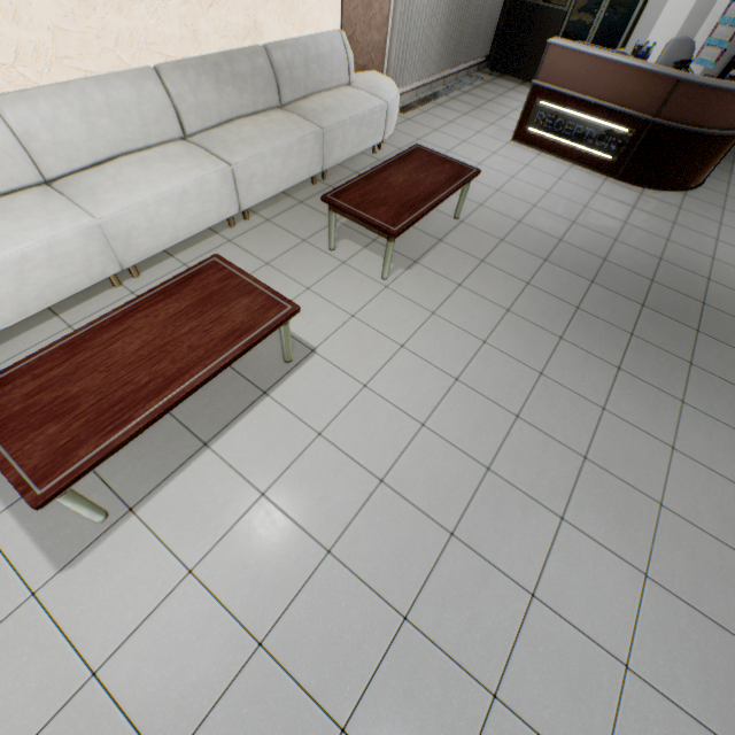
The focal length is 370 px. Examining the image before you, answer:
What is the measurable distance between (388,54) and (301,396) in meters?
5.52

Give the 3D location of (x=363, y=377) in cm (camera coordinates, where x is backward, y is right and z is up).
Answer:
(-272, -3, -7)

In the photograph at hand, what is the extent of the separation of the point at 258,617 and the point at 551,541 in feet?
5.45

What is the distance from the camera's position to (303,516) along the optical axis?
6.89 ft

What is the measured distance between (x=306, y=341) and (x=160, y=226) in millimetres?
1526

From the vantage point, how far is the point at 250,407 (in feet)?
8.15

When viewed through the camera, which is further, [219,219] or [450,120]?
[450,120]

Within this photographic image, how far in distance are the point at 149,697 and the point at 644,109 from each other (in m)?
7.07

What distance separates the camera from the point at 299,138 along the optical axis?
369cm

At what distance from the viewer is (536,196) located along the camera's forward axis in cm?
468

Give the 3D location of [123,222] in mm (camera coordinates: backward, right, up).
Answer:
(-2732, -1814, 1080)

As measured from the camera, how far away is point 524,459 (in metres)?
2.45

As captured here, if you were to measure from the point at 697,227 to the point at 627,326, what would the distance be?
2.56 m

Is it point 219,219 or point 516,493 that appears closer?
point 516,493

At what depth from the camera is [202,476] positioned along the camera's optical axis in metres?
2.18

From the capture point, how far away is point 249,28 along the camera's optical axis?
3.62m

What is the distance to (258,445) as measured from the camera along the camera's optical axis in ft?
7.64

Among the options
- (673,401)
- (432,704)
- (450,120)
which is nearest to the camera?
(432,704)

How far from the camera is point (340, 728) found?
5.23 feet

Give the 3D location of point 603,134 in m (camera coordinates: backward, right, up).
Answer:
(-4.96, 3.19, 3.14)

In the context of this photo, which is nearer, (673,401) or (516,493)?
(516,493)

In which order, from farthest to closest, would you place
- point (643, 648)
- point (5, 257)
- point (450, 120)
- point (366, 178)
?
point (450, 120), point (366, 178), point (5, 257), point (643, 648)

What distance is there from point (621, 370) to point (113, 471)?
3.73 metres
